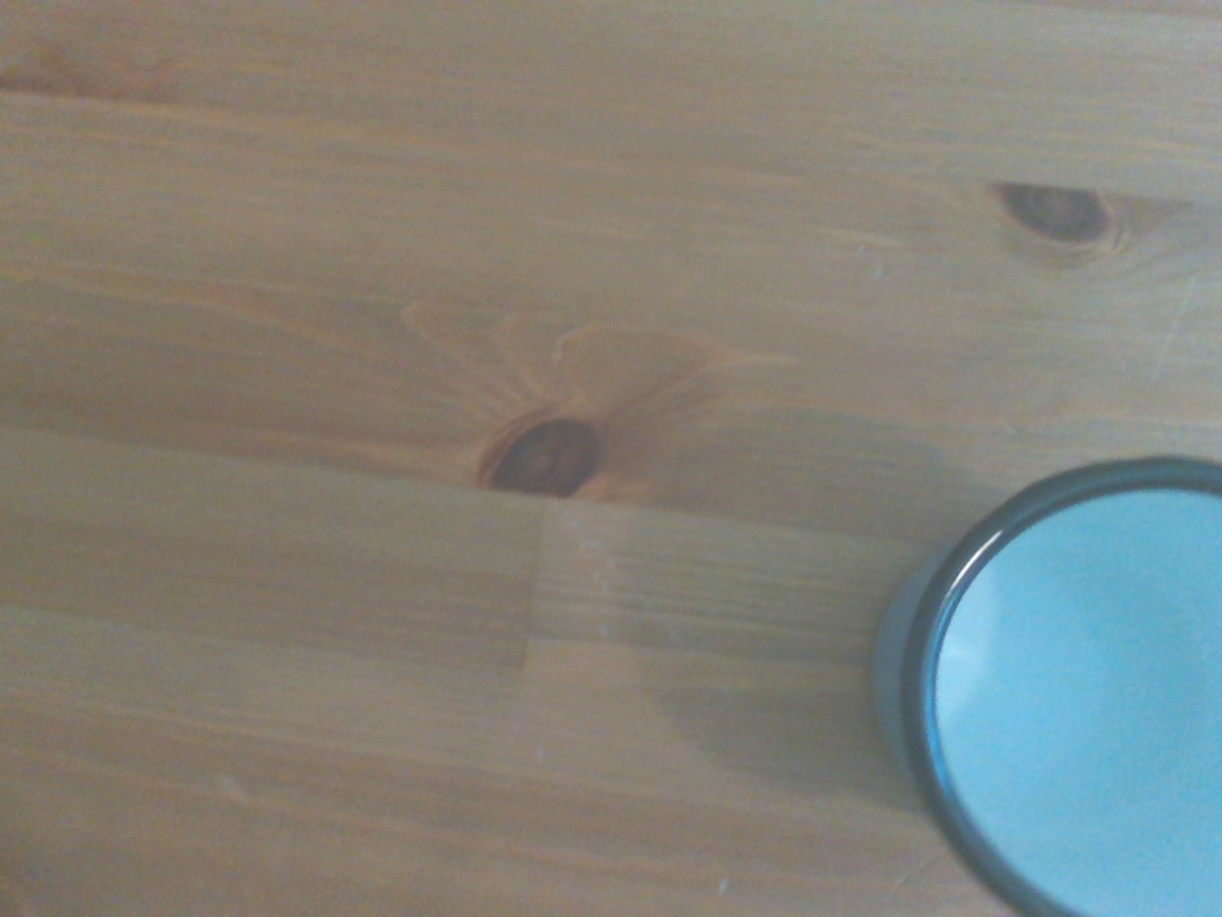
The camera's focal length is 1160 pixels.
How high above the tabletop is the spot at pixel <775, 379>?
0.0 centimeters.
